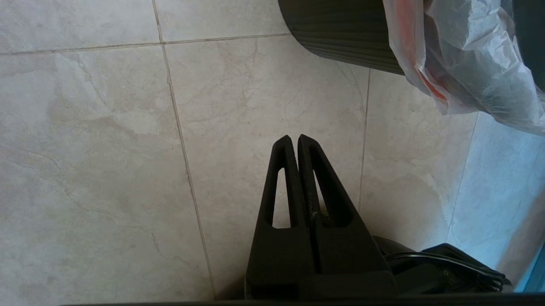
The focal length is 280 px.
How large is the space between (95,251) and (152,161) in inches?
6.16

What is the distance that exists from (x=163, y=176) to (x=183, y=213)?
0.222 feet

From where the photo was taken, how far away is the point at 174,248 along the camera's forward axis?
43.4cm

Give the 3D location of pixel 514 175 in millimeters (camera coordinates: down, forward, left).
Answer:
(53, 716, -636)

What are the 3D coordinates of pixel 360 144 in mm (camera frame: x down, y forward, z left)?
(-19, 491, -159)

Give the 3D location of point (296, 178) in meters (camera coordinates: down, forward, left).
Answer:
(0.009, 0.107, -0.010)

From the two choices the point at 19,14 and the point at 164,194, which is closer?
the point at 19,14

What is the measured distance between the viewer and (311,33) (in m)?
0.327

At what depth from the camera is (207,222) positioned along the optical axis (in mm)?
438

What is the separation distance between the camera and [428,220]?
0.649 m

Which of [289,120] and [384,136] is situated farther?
[384,136]

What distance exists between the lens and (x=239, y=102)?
1.267ft

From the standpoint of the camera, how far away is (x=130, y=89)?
33.3 centimetres

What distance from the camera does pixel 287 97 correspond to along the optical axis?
0.408 metres

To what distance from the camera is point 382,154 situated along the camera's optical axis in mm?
519

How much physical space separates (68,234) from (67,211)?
37 mm

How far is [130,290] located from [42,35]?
36.7 cm

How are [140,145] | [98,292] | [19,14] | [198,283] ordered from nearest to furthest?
[19,14], [140,145], [98,292], [198,283]

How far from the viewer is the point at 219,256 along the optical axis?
1.543ft

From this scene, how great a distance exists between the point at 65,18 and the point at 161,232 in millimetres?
291

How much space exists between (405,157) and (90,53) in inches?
21.06

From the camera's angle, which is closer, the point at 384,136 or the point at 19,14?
the point at 19,14

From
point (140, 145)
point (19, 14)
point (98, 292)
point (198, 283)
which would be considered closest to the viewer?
point (19, 14)
